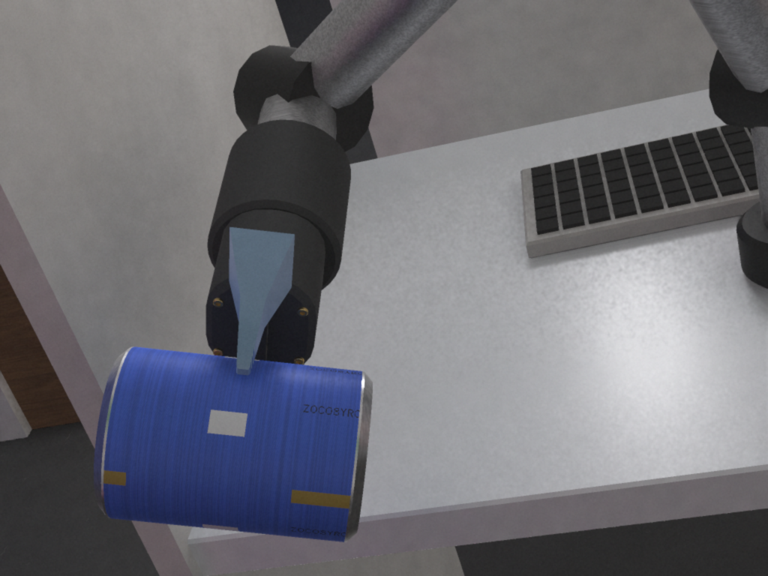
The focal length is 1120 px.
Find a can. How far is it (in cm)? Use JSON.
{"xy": [233, 445], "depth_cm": 45.0}
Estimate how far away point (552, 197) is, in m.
0.86
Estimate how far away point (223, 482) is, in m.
0.45
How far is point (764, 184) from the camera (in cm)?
68.3
